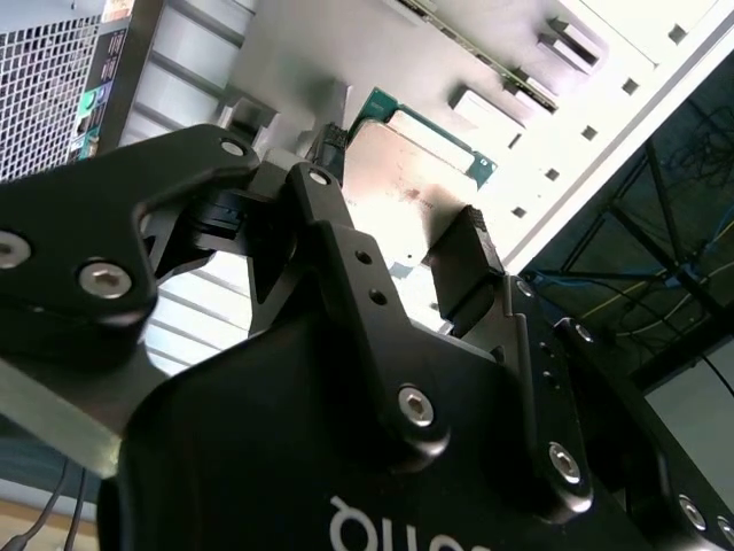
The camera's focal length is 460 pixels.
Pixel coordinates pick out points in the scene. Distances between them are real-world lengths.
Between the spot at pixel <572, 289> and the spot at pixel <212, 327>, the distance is 126.1 cm.
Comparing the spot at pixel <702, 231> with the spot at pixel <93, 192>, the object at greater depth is the spot at pixel <702, 231>.
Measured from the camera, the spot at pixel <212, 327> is 45.4 cm away.
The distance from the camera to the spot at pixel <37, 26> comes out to 19.6 cm.
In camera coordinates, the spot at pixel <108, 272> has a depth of 6.5 cm.
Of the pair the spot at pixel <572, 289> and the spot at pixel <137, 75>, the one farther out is the spot at pixel <572, 289>.
